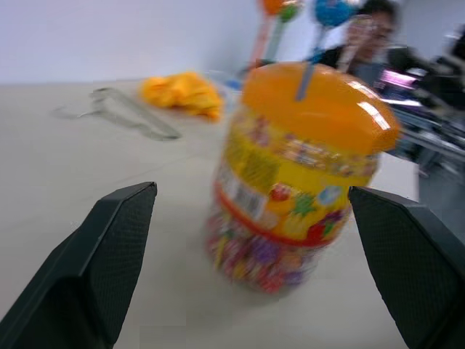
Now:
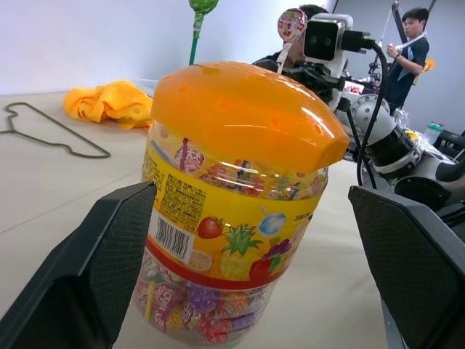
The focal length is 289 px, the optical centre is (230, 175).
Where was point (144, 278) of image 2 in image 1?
[217, 234]
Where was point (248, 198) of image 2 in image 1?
[313, 171]
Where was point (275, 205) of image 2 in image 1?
[333, 180]
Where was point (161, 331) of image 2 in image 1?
[226, 279]
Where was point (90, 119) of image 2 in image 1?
[163, 105]
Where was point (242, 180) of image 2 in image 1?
[309, 157]
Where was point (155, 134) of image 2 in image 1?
[242, 117]
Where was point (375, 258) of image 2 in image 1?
on the gripper
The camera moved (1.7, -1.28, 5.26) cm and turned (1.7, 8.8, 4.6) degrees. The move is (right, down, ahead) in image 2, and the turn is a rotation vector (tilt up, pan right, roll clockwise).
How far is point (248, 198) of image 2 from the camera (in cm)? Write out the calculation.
Same point in image 1: (313, 171)
Lens distortion: small
With the camera's turn undone = (313, 171) rotated by (-1.7, -8.8, -4.6) degrees = (266, 175)
Disparity in y = 175 − 198 = -23 px
Pixels from centre = 175 − 175 = 0 px
Depth = (focal length × move down − pixels from centre × move ahead) ÷ disparity = (289 × (-1.28) − 0 × 5.26) ÷ (-23) = (-369.92 − 0) ÷ (-23) = -369.92 ÷ (-23) = 16.1 cm
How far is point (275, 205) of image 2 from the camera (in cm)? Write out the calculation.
Same point in image 1: (333, 180)
Lens distortion: small
With the camera's turn undone = (333, 180) rotated by (-1.7, -8.8, -4.6) degrees = (286, 182)
Disparity in y = 182 − 205 = -23 px
Pixels from centre = 182 − 175 = 7 px
Depth = (focal length × move down − pixels from centre × move ahead) ÷ disparity = (289 × (-1.28) − 7 × 5.26) ÷ (-23) = (-369.92 − 36.82) ÷ (-23) = -406.74 ÷ (-23) = 17.7 cm
